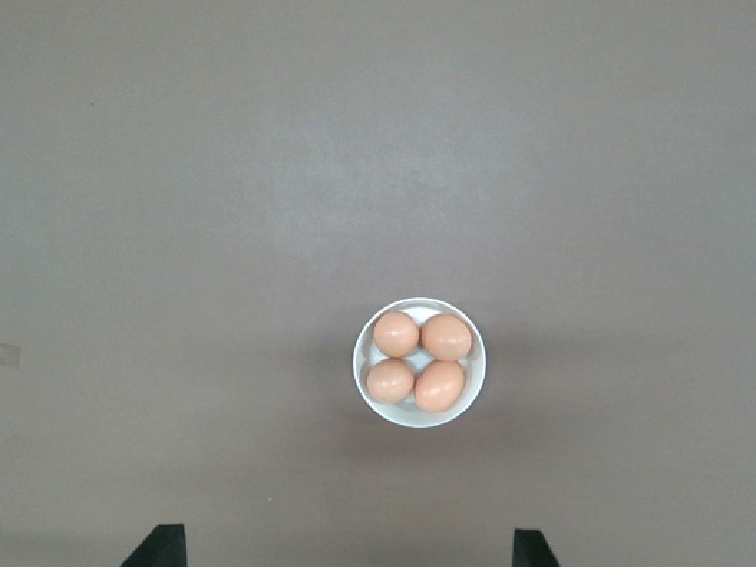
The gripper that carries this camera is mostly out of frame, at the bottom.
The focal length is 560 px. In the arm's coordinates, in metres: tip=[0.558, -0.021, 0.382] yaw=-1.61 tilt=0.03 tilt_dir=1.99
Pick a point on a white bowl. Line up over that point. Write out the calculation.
White bowl: pixel (405, 414)
Where the gripper would land: (385, 355)
Error right in the picture: about 0.017 m
Error up in the picture: about -0.056 m
Picture right, in the arm's axes = (cos(yaw), sin(yaw)) = (cos(-1.61), sin(-1.61)) = (-0.039, -0.999)
Picture up, in the arm's axes = (-sin(yaw), cos(yaw)) = (0.999, -0.039)
Move = error right * picture right + error up * picture up = 0.017 * (-0.039, -0.999) + (-0.056) * (0.999, -0.039) = (-0.057, -0.015) m
Target = tip + move = (0.558, -0.021) + (-0.057, -0.015) = (0.501, -0.036) m
Length of the move = sqrt((-0.057)^2 + (-0.015)^2) = 0.059 m
Lined up before the move (within 0.02 m)? 0.059 >= 0.02, so no
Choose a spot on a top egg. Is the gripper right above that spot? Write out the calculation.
Top egg: pixel (395, 335)
Where the gripper would land: (385, 355)
Error right in the picture: about 0.008 m
Error up in the picture: about 0.019 m
Picture right, in the arm's axes = (cos(yaw), sin(yaw)) = (cos(-1.61), sin(-1.61)) = (-0.039, -0.999)
Picture up, in the arm's axes = (-sin(yaw), cos(yaw)) = (0.999, -0.039)
Move = error right * picture right + error up * picture up = 0.008 * (-0.039, -0.999) + 0.019 * (0.999, -0.039) = (0.019, -0.009) m
Target = tip + move = (0.558, -0.021) + (0.019, -0.009) = (0.577, -0.030) m
Length of the move = sqrt(0.019^2 + (-0.009)^2) = 0.021 m
Lined up (within 0.02 m)? 0.021 >= 0.02, so no
